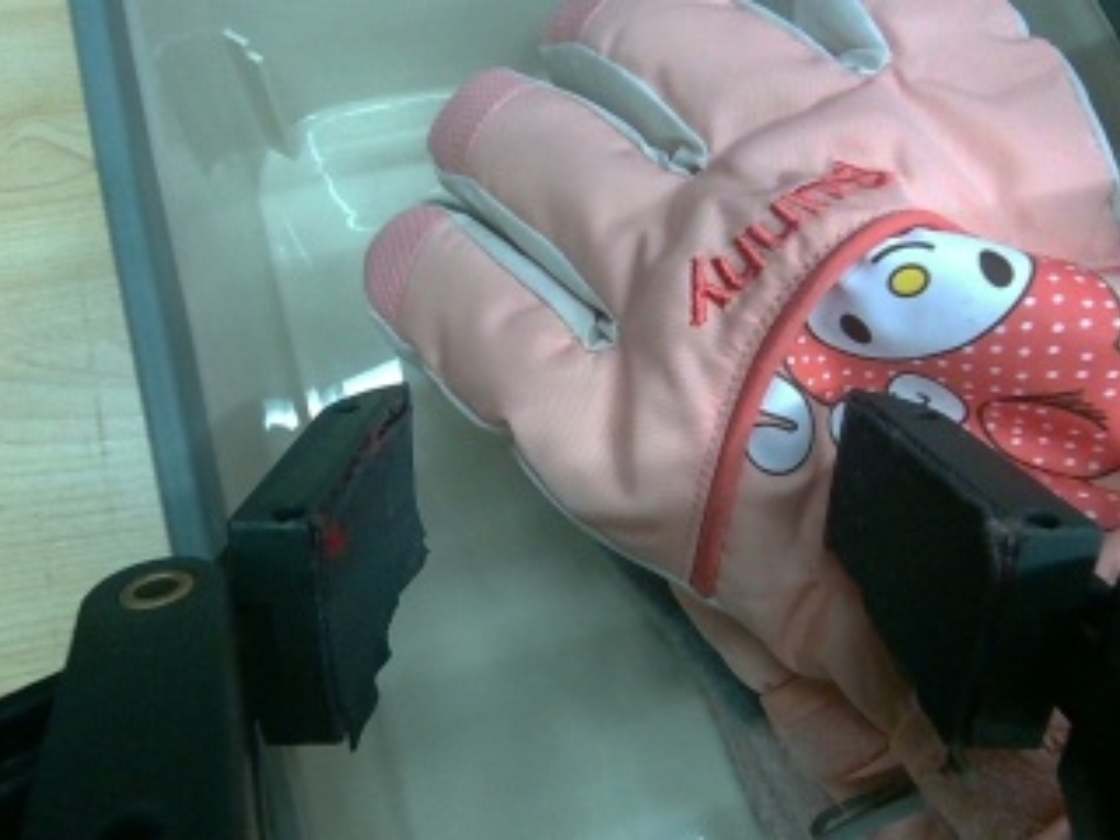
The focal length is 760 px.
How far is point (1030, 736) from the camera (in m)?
0.07
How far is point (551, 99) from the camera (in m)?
0.13
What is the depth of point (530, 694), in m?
0.17
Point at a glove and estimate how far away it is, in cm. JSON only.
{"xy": [698, 257], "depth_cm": 10.0}
